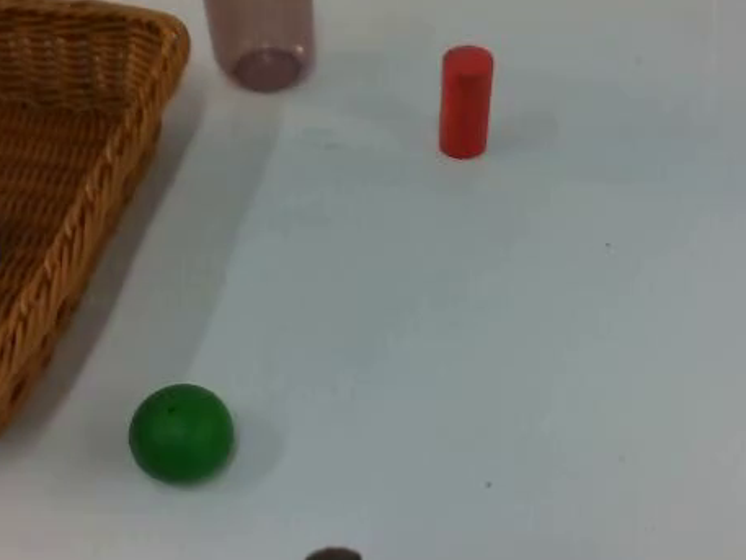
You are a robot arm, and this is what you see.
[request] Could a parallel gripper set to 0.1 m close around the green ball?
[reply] yes
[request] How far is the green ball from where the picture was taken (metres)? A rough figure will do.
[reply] around 0.42 m
